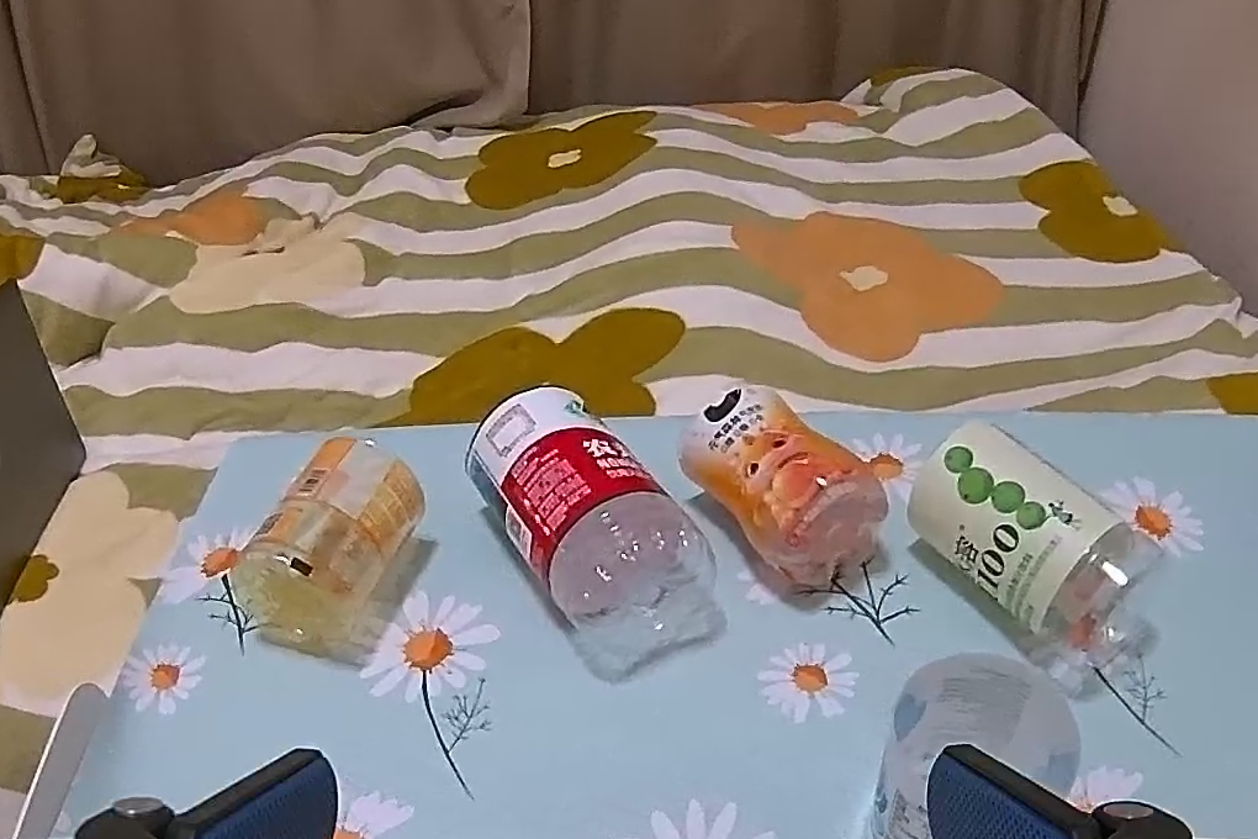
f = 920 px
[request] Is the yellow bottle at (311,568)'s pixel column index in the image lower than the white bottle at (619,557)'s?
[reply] Yes
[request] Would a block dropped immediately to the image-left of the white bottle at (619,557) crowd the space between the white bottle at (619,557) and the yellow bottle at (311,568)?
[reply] Yes
